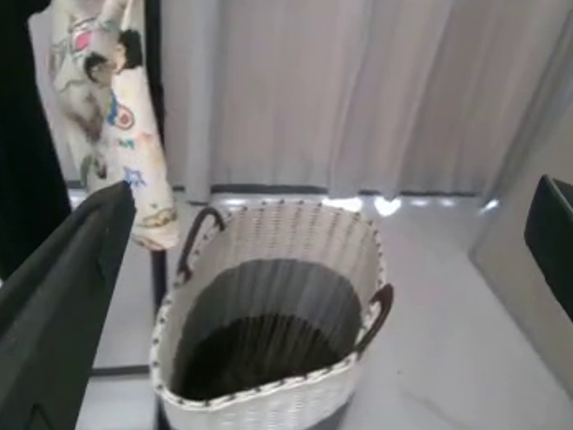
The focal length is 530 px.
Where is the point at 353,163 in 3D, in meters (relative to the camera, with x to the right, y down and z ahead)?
(0.246, -0.188, 1.931)

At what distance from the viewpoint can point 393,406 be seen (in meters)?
1.279

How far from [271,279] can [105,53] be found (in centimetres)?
73.9

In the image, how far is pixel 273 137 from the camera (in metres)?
1.789

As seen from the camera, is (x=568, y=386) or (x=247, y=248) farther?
(x=568, y=386)

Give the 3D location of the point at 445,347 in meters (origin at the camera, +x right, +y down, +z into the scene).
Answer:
(0.436, 0.361, 1.452)

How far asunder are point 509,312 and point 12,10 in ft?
4.919

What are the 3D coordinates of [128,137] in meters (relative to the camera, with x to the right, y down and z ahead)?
(-0.163, -0.081, 0.554)

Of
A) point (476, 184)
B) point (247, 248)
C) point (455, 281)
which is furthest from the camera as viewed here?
point (476, 184)

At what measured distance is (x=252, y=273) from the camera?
1132 millimetres

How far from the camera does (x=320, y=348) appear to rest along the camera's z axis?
122.8 cm

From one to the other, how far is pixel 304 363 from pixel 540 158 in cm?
90.6

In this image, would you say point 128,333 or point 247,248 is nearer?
point 247,248

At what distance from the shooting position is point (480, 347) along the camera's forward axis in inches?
57.83

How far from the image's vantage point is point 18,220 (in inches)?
25.66

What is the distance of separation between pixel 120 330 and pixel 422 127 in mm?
1227

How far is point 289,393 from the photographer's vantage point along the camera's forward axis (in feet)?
2.394

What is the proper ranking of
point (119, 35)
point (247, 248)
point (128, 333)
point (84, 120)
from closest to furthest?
point (119, 35)
point (84, 120)
point (247, 248)
point (128, 333)

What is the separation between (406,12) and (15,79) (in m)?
1.278

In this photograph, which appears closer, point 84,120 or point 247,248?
point 84,120

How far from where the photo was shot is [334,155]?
1.891 metres

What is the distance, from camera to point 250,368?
1229 millimetres

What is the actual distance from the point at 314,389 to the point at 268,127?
3.746 feet
